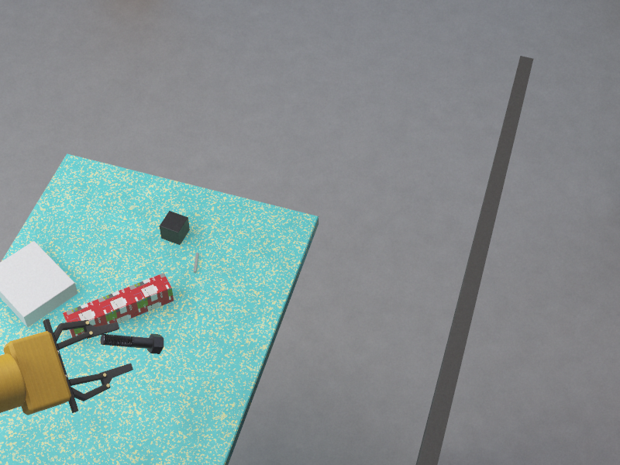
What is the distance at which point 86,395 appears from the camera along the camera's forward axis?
1.332m

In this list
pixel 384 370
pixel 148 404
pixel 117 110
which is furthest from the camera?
pixel 117 110

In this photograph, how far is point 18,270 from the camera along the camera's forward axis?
69.84 inches

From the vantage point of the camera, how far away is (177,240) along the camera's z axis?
1851 millimetres

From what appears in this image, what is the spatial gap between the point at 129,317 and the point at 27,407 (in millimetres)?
480

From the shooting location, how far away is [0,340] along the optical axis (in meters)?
1.725

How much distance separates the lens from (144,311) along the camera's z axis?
1.762 m

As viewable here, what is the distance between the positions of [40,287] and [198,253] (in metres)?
0.290

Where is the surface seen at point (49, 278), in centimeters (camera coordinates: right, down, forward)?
(-46.4, 8.2, 176.5)

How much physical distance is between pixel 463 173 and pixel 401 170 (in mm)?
204

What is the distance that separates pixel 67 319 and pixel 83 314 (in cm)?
2.9

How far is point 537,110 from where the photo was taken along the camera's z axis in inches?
134.59

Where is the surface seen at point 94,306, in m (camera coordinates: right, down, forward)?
(-0.373, 0.128, 1.721)

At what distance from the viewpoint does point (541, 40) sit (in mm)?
3638

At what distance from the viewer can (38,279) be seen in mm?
1764

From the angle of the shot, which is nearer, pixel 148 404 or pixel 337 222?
pixel 148 404

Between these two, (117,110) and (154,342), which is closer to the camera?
(154,342)

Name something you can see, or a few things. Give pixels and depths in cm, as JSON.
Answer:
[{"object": "box", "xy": [33, 284], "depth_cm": 175.7}]
